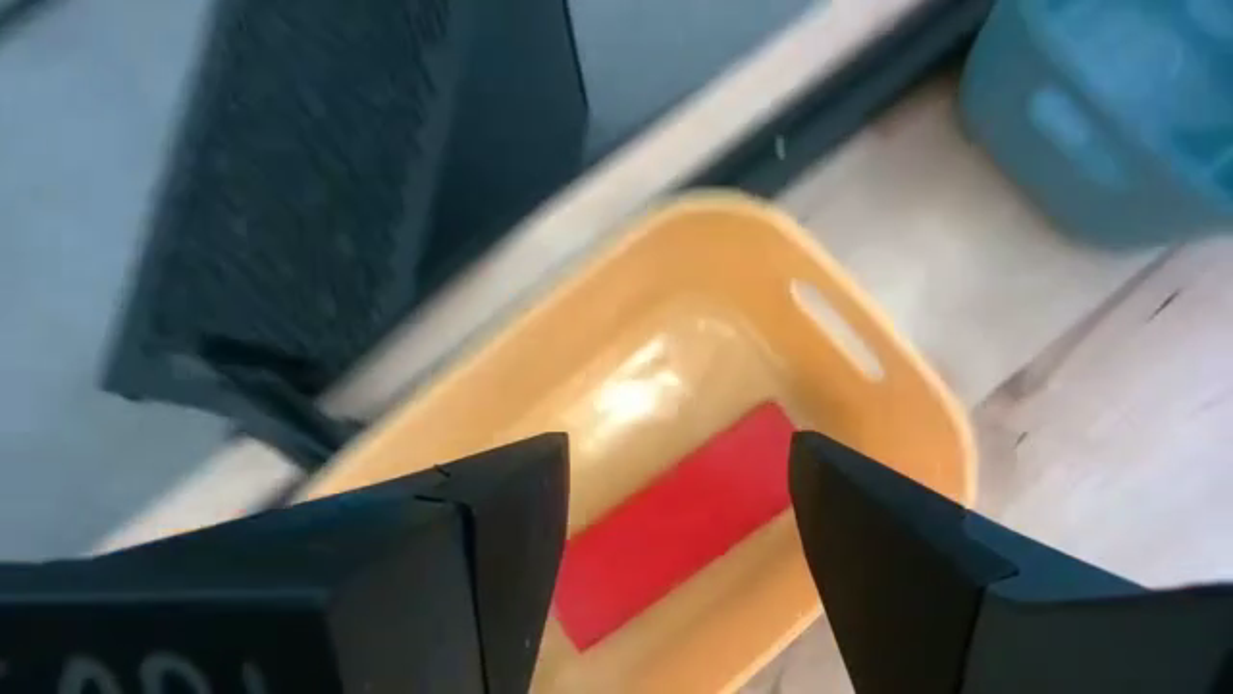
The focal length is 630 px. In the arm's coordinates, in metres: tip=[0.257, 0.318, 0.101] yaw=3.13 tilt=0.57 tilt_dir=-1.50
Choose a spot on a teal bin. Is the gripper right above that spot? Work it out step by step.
Teal bin: at (1099, 76)
Spot straight below the gripper: (672, 476)
Error right in the picture ≈ 0.109 m
Error up in the picture ≈ 0.097 m
Picture right, in the arm's axes = (cos(yaw), sin(yaw)) = (cos(3.13), sin(3.13)) = (-1.000, 0.012)
Picture up, in the arm's axes = (-sin(yaw), cos(yaw)) = (-0.012, -1.000)
Move = error right × picture right + error up × picture up = 0.109 × (-1.000, 0.012) + 0.097 × (-0.012, -1.000) = (-0.110, -0.096) m
New position = tip + move = (0.257, 0.318) + (-0.110, -0.096) = (0.147, 0.222) m
Length of the move = √((-0.110)² + (-0.096)²) = 0.146 m
Lined up (within 0.02 m)? 0.146 ≥ 0.02, so no
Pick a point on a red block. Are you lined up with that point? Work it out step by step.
Red block: at (717, 498)
Spot straight below the gripper: (672, 476)
Error right in the picture ≈ 0.013 m
Error up in the picture ≈ -0.006 m
Picture right, in the arm's axes = (cos(yaw), sin(yaw)) = (cos(3.13), sin(3.13)) = (-1.000, 0.012)
Picture up, in the arm's axes = (-sin(yaw), cos(yaw)) = (-0.012, -1.000)
Move = error right × picture right + error up × picture up = 0.013 × (-1.000, 0.012) + (-0.006) × (-0.012, -1.000) = (-0.013, 0.006) m
New position = tip + move = (0.257, 0.318) + (-0.013, 0.006) = (0.244, 0.324) m
Length of the move = √((-0.013)² + 0.006²) = 0.014 m
Lined up (within 0.02 m)? 0.014 < 0.02, so yes
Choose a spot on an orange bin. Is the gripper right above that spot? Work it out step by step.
Orange bin: at (713, 319)
Spot straight below the gripper: (672, 476)
Error right in the picture ≈ 0.014 m
Error up in the picture ≈ 0.051 m
Picture right, in the arm's axes = (cos(yaw), sin(yaw)) = (cos(3.13), sin(3.13)) = (-1.000, 0.012)
Picture up, in the arm's axes = (-sin(yaw), cos(yaw)) = (-0.012, -1.000)
Move = error right × picture right + error up × picture up = 0.014 × (-1.000, 0.012) + 0.051 × (-0.012, -1.000) = (-0.015, -0.051) m
New position = tip + move = (0.257, 0.318) + (-0.015, -0.051) = (0.242, 0.267) m
Length of the move = √((-0.015)² + (-0.051)²) = 0.053 m
Lined up (within 0.02 m)? 0.053 ≥ 0.02, so no
